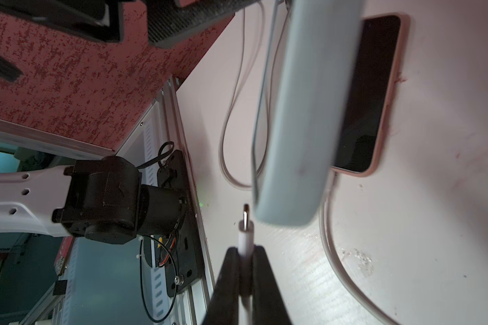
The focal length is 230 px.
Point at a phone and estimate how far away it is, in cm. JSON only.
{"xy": [383, 31], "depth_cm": 22.0}
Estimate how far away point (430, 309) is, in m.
0.152
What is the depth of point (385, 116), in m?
0.199
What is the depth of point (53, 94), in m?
0.503
